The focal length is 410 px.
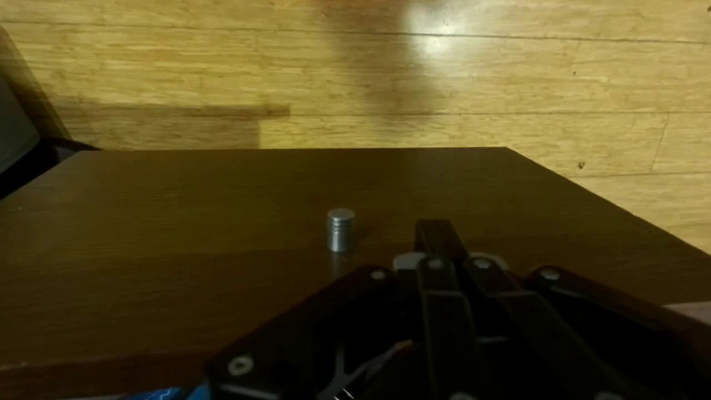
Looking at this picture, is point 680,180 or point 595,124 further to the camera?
point 680,180

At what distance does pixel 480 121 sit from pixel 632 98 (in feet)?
1.061

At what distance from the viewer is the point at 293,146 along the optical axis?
29.05 inches

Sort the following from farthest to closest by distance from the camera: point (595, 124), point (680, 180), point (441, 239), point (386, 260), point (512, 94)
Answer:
point (680, 180), point (595, 124), point (512, 94), point (386, 260), point (441, 239)

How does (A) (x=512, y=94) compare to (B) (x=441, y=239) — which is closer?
(B) (x=441, y=239)

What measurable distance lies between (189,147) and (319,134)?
22.8cm

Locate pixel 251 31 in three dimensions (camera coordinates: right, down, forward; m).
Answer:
(-0.169, -0.271, 0.648)

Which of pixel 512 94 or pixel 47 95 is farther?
pixel 512 94

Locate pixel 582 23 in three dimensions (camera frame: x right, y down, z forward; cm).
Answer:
(40.5, -32.2, 73.7)

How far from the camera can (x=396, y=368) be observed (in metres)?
0.088

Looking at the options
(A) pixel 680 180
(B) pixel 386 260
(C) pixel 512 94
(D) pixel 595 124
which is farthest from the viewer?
(A) pixel 680 180

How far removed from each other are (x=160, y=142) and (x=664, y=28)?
3.104 feet

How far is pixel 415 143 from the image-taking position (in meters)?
0.774

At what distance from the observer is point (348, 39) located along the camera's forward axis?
67.8 cm

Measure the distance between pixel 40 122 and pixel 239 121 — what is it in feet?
1.007

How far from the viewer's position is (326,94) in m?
0.709

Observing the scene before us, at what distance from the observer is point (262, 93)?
0.691m

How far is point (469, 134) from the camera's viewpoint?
2.575 ft

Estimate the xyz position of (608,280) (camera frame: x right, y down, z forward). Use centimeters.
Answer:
(10.7, 3.4, 17.5)

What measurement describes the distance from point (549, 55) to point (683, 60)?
0.294 metres

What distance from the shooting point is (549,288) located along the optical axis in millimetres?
115

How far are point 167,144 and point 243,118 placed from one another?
0.451 feet

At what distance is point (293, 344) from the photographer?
92 mm
